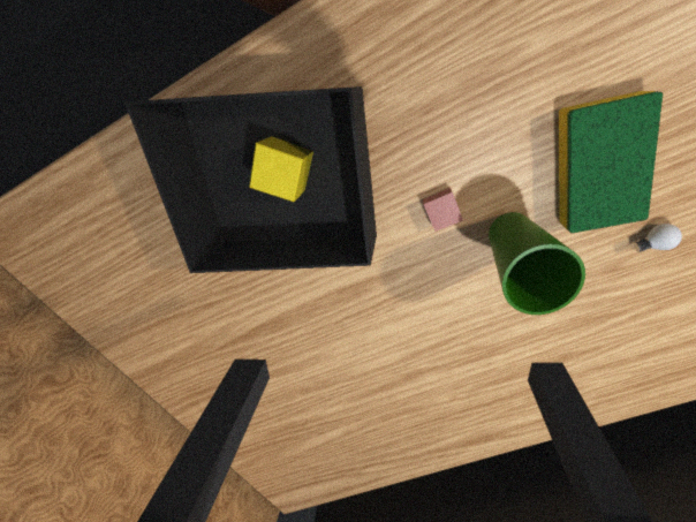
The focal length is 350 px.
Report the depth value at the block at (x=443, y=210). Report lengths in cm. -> ~33.7 cm
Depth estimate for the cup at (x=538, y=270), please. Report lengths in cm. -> ~31.2 cm
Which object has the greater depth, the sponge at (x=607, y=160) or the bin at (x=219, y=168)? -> The bin
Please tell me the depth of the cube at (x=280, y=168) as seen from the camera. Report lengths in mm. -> ~321 mm
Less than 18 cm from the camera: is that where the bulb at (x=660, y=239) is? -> No
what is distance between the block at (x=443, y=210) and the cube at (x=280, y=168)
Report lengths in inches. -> ~6.1 in
